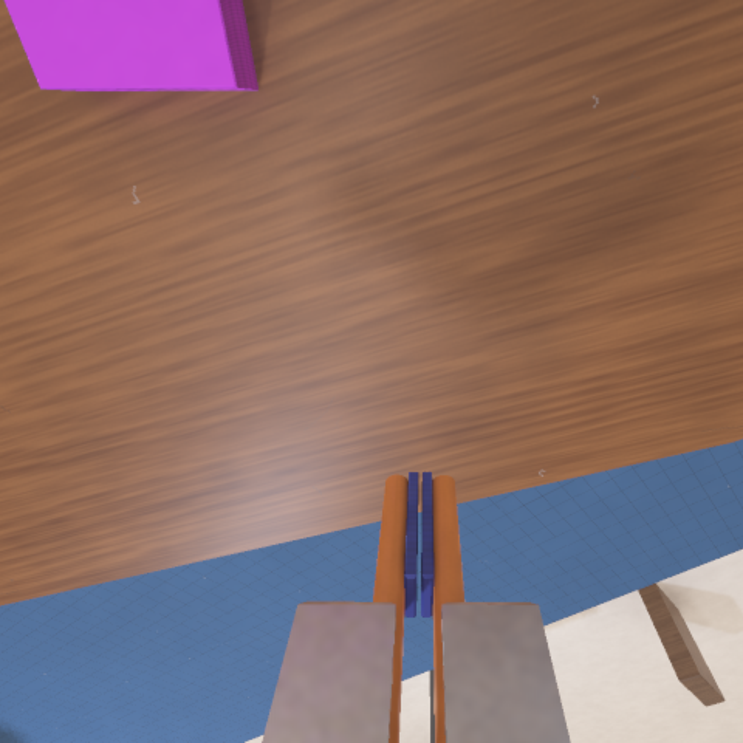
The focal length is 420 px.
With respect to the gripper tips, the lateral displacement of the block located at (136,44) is 0.065 metres to the left.
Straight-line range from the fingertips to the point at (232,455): 0.127 metres.
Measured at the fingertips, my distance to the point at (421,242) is 0.082 metres.
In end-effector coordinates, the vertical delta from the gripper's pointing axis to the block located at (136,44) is 0.087 metres up.
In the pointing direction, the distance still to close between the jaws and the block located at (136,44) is 0.056 metres.
